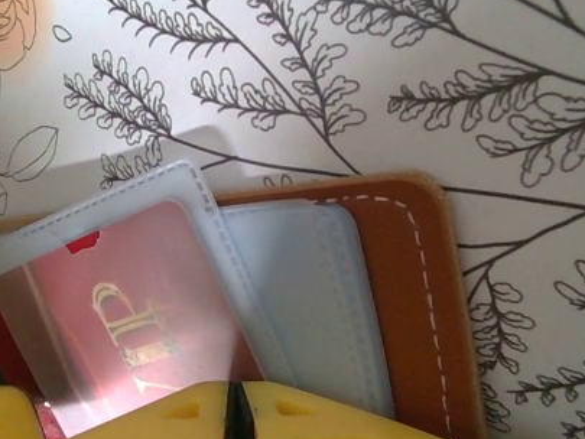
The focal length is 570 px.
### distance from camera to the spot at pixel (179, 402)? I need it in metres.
0.081 metres.

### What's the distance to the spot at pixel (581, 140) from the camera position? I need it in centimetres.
6.5 centimetres.

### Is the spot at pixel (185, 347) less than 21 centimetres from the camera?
Yes.

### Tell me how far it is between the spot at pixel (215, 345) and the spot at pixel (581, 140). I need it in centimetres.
6.0 centimetres.

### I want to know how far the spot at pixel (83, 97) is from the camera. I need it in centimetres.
9.8 centimetres.

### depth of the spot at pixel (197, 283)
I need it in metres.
0.090 metres.

